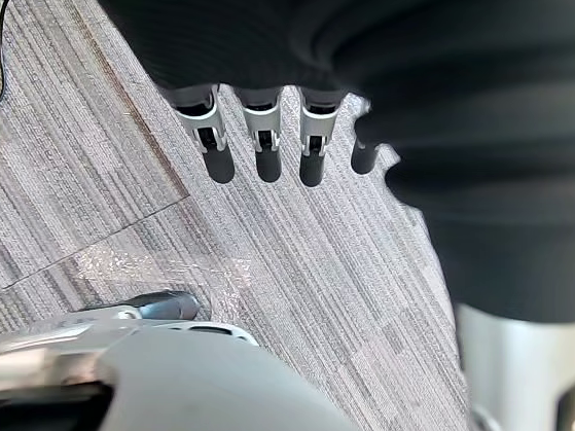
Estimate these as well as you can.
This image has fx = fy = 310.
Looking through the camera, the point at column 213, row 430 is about 8.0 centimetres away.
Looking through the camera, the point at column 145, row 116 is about 57.8 centimetres away.
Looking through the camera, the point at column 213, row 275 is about 57.2 centimetres away.
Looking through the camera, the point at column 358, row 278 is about 64.0 centimetres away.
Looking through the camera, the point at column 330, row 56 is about 6.1 centimetres away.
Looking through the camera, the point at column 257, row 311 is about 58.5 centimetres away.
